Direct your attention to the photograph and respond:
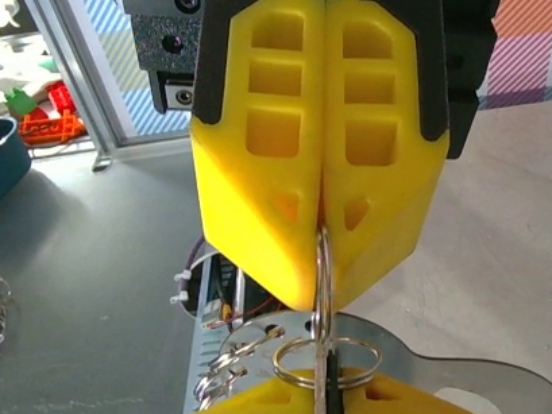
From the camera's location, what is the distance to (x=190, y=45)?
0.149 metres

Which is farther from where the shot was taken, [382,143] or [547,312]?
[547,312]

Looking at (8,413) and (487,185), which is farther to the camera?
(487,185)

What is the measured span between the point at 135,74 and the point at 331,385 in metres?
0.719

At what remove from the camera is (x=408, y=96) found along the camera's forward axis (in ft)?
0.339

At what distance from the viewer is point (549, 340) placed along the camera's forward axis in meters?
0.434

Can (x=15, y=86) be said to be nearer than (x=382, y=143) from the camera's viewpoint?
No

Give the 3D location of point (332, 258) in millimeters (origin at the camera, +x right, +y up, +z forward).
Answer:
(10, -9, 93)

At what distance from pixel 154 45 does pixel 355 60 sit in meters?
0.068

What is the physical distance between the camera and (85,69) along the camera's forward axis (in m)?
0.721

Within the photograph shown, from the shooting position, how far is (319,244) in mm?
94

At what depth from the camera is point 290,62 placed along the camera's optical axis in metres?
0.105

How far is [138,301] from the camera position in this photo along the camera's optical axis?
55.8 centimetres

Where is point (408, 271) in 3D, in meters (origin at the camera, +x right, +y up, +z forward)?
(0.132, -0.065, 0.521)

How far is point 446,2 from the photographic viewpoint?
14.3 cm

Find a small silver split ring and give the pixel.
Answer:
(323, 283)

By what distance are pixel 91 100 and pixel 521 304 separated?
597mm

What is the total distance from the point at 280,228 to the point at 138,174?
67.0cm
